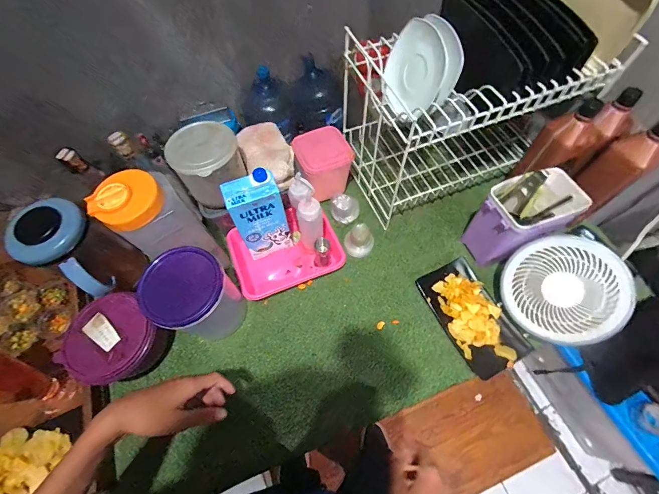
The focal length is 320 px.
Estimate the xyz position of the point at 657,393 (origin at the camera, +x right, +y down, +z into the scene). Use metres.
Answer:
(1.064, 0.475, 1.030)

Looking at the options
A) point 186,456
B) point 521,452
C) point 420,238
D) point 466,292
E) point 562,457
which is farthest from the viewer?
point 562,457

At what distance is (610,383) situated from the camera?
3.577 feet

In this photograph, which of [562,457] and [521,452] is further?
[562,457]

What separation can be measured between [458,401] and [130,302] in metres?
1.23

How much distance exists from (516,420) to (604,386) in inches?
12.35

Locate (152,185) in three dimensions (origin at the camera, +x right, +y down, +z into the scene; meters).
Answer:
(-0.258, -0.089, 0.462)

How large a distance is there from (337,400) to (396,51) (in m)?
0.64

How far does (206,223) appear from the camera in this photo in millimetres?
744

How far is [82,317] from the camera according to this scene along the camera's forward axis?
0.56 meters

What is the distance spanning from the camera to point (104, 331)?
1.760 ft

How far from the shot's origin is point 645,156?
21.71 inches

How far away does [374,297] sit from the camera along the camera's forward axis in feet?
2.17

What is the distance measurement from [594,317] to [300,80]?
1672mm

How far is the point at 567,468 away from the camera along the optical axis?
4.365ft

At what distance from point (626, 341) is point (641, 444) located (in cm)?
36.9

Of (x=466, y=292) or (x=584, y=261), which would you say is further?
(x=466, y=292)

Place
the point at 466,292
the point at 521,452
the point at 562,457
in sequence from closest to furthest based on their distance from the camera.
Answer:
the point at 466,292 < the point at 521,452 < the point at 562,457

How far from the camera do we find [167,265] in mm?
522

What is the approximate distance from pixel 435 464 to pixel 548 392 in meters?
0.72

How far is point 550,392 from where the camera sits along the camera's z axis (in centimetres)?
147.1

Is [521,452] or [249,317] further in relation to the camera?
[521,452]

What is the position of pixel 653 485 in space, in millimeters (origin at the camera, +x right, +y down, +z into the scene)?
(1265, 932, 1240)
